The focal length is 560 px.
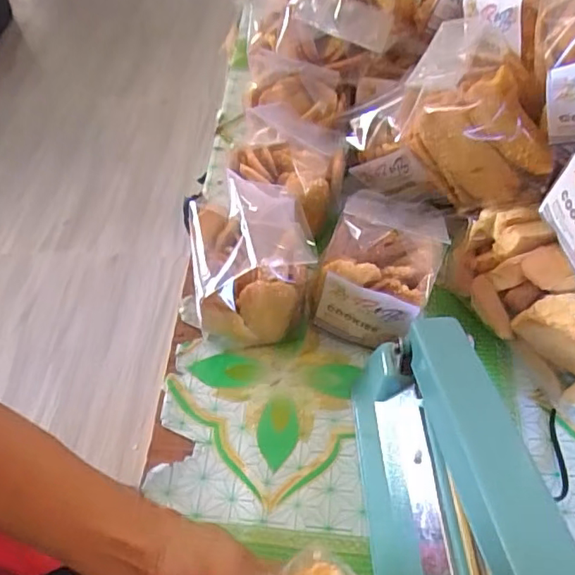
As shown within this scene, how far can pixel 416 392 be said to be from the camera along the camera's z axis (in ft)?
1.139

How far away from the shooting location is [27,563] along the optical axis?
0.355 m

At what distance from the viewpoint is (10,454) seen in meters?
0.333

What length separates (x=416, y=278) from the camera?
39.4 cm

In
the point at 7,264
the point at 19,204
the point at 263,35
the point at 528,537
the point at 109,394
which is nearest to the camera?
the point at 528,537

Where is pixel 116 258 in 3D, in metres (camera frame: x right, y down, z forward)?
(-0.403, -0.069, 1.317)

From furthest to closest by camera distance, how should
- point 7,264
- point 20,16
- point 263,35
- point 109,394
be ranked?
1. point 20,16
2. point 7,264
3. point 109,394
4. point 263,35

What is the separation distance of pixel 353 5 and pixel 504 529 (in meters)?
0.390

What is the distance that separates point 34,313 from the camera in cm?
127.5

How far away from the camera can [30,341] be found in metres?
1.241

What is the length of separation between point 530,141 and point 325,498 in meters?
0.284

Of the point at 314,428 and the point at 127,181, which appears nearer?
the point at 314,428

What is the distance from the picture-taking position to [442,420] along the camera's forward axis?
0.299 metres

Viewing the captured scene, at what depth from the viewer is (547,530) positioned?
22.5 centimetres

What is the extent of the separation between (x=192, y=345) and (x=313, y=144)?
190 mm

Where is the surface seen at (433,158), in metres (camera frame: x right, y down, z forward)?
(0.111, -0.098, 0.425)

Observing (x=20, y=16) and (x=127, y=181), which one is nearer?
(x=127, y=181)

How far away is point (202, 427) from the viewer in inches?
16.23

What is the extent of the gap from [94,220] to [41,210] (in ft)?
0.474

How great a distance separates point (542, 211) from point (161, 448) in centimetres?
31.9

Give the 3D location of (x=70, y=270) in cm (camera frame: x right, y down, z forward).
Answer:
(-51.1, -3.9, 131.2)

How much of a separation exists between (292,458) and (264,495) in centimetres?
3.2

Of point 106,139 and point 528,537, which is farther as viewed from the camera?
point 106,139
